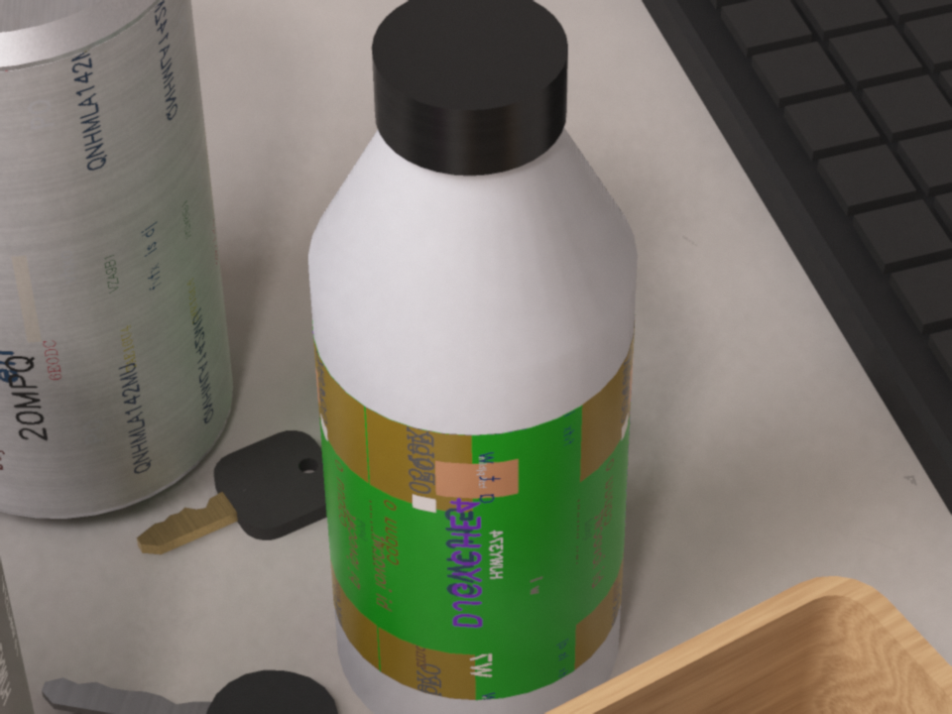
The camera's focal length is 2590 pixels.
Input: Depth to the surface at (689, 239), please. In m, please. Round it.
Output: ~0.57 m
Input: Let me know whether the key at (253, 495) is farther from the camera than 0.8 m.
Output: No
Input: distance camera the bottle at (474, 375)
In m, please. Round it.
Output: ~0.41 m
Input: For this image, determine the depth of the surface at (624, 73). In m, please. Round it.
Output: ~0.61 m
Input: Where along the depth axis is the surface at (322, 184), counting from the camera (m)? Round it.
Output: ~0.59 m
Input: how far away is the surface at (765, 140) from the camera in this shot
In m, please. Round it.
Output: ~0.58 m
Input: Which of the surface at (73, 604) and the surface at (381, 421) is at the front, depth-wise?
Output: The surface at (381, 421)
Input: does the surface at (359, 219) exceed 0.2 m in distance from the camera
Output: Yes
